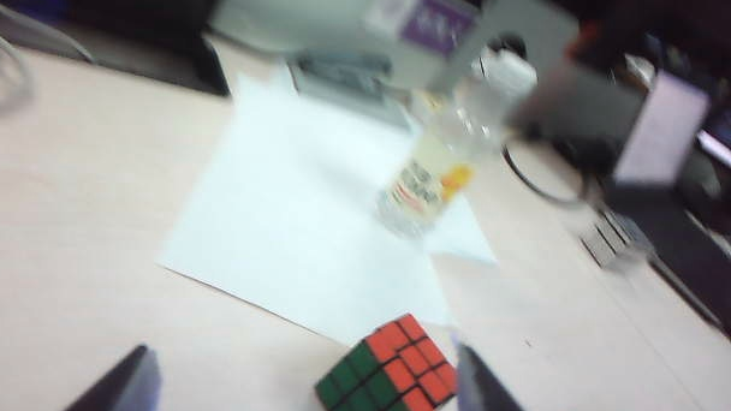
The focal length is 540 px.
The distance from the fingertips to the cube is twenty-five centimetres.
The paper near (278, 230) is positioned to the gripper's left.
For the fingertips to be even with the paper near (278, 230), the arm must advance twenty-nine centimetres.
